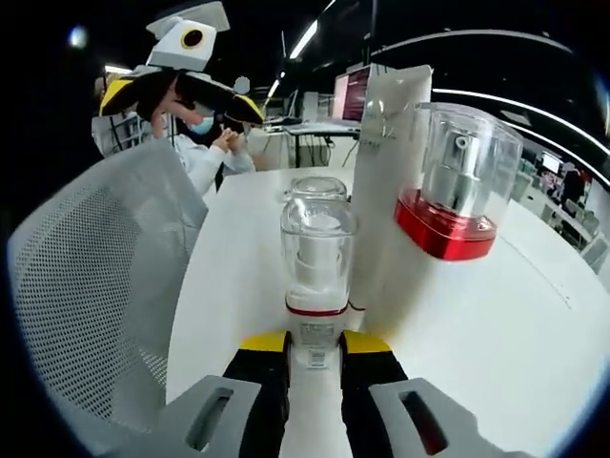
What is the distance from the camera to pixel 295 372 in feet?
0.418

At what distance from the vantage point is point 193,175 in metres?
0.643

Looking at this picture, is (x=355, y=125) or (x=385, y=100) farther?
(x=355, y=125)

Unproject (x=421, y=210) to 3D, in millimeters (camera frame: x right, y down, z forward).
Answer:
(37, -10, 64)

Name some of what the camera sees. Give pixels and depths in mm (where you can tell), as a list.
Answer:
- small bottle [315,277]
- tube [391,192]: 88 mm
- table [496,353]

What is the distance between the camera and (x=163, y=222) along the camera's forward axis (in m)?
0.244

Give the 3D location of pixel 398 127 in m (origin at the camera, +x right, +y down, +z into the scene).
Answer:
(0.037, -0.050, 0.075)

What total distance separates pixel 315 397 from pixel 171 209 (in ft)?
1.083

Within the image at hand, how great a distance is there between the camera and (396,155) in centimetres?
8.1

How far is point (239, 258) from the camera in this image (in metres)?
0.239

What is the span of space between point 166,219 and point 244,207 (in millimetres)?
154

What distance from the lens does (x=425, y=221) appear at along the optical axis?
6.1 centimetres

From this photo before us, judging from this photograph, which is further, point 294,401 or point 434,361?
point 434,361

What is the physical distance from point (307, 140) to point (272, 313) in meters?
1.786

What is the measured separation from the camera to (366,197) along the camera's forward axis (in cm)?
10.7

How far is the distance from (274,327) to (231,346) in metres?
0.043

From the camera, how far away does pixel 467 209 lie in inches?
2.09

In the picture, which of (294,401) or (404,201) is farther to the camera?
(294,401)
